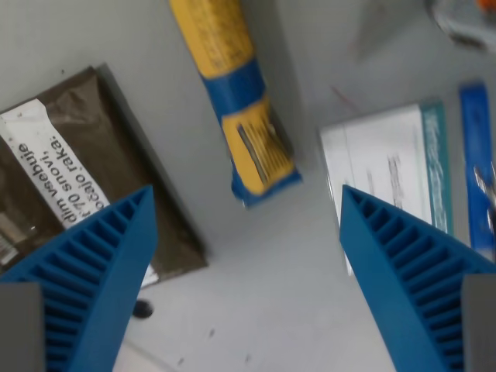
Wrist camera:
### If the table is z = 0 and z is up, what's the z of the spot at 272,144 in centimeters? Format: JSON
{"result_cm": 2.8}

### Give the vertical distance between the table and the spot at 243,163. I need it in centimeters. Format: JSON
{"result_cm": 2.9}

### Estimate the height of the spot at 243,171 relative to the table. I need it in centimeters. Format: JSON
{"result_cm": 2.8}

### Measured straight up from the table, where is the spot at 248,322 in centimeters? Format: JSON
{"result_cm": 0.0}

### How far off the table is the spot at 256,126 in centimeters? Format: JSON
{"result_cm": 3.1}

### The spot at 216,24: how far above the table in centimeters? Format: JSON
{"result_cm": 3.4}

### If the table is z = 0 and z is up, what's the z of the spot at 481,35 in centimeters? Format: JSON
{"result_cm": 1.7}

